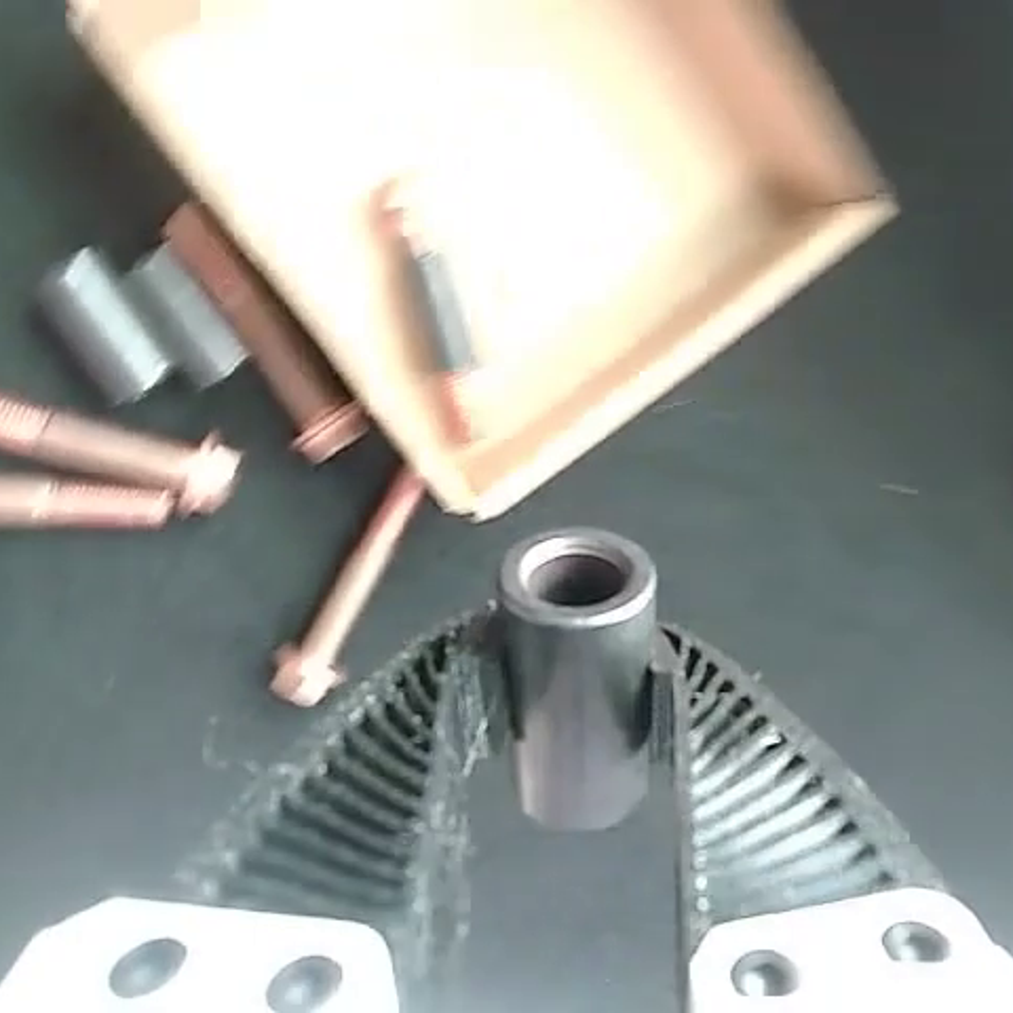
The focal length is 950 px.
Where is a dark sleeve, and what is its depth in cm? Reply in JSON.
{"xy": [570, 678], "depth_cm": 11.4}
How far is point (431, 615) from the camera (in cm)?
29.9
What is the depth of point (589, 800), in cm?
12.9
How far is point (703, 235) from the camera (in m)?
0.320
